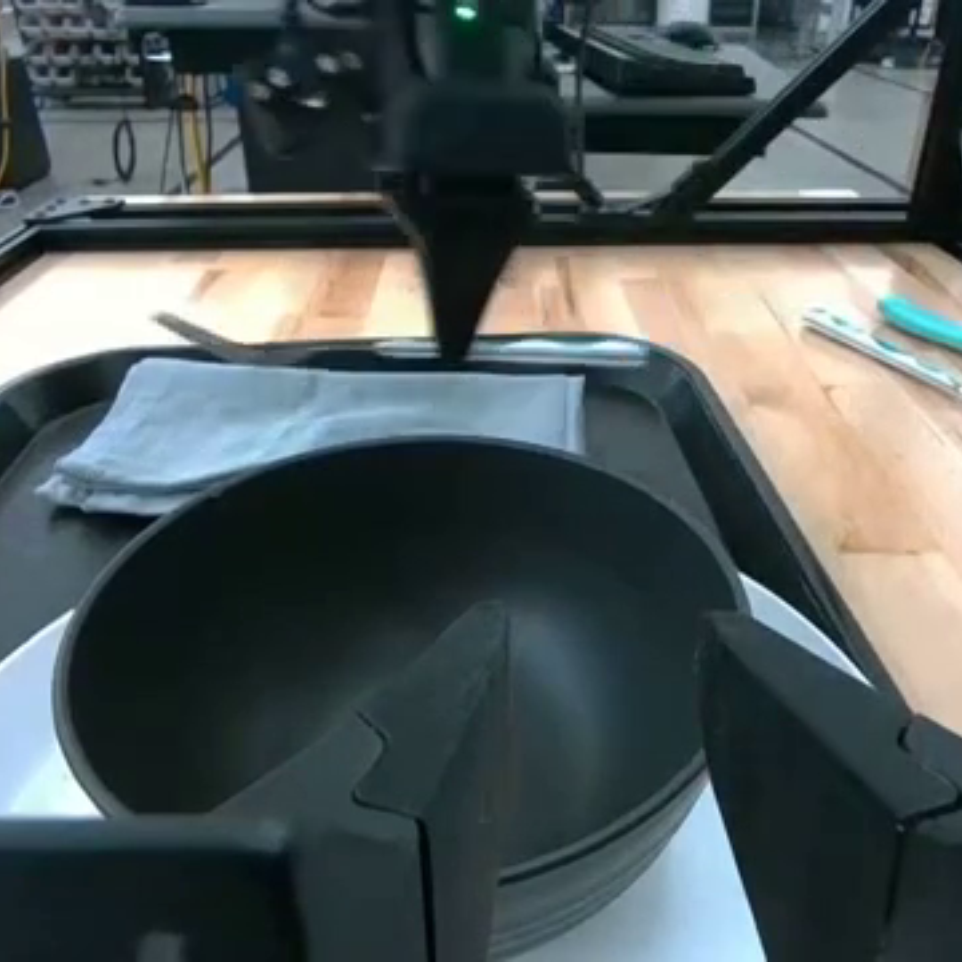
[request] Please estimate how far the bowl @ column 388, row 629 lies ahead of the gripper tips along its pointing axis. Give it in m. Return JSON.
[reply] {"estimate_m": 0.138}
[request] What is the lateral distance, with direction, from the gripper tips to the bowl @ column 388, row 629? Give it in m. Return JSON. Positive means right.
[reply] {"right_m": -0.054}
